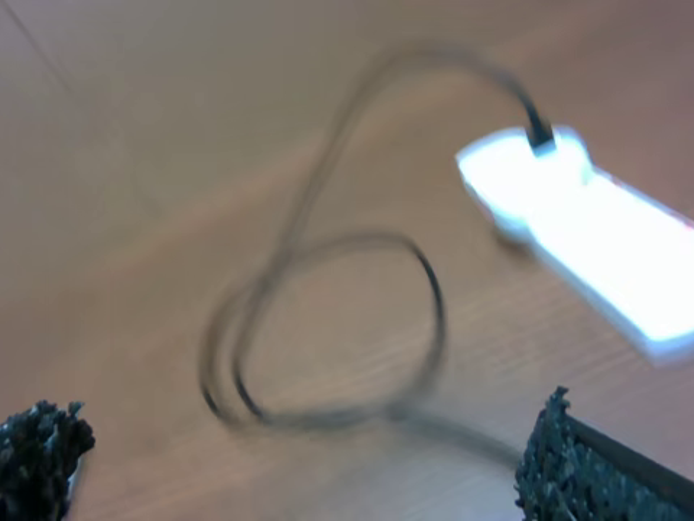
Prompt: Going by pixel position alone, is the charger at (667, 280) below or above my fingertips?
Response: above

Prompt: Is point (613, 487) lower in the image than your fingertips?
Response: yes

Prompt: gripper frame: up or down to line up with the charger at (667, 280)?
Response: down

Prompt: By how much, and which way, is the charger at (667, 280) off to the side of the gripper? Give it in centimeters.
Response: right 18.4 centimeters

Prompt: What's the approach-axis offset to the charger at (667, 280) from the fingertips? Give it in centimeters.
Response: 14.1 centimeters

